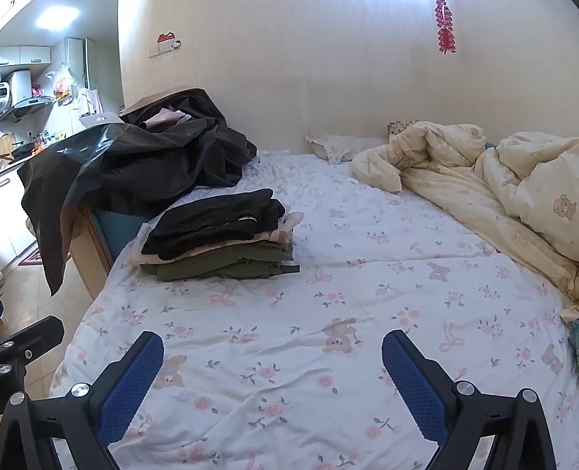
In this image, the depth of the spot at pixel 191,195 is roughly 859 millimeters.
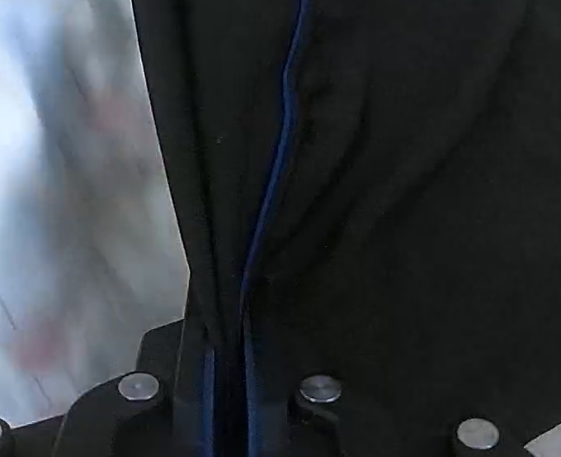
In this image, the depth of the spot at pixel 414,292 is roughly 167 millimeters.
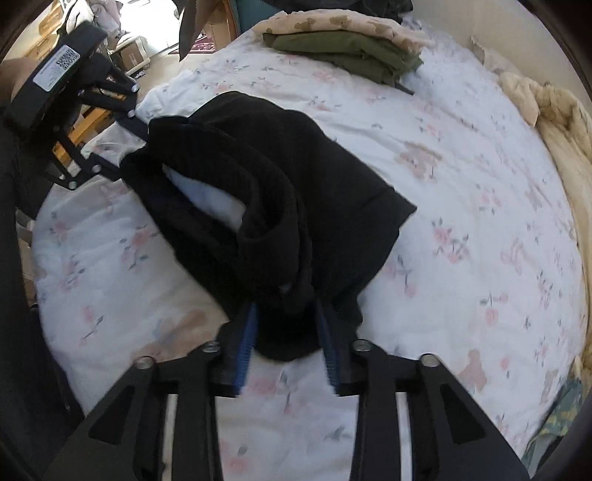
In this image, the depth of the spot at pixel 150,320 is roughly 152 millimeters.
